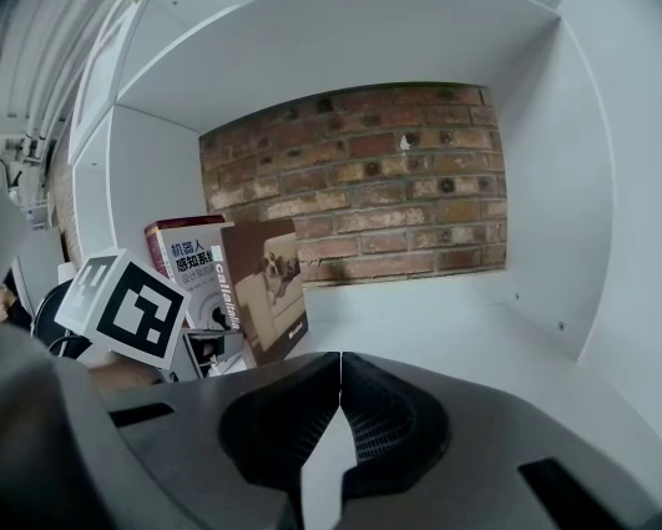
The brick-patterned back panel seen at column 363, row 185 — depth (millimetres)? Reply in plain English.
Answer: The brick-patterned back panel seen at column 363, row 185 sits 415mm from the camera.
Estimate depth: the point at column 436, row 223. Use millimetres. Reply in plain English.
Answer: The estimated depth of the point at column 436, row 223 from the camera is 407mm.
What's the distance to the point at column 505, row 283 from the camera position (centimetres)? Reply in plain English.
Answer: In this image, the depth of the point at column 505, row 283 is roughly 33.5cm.
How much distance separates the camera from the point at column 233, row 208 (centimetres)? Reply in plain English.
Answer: The camera is separated from the point at column 233, row 208 by 48.7cm.
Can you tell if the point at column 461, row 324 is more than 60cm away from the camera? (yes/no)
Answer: No
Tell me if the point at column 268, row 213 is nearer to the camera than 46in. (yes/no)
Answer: Yes
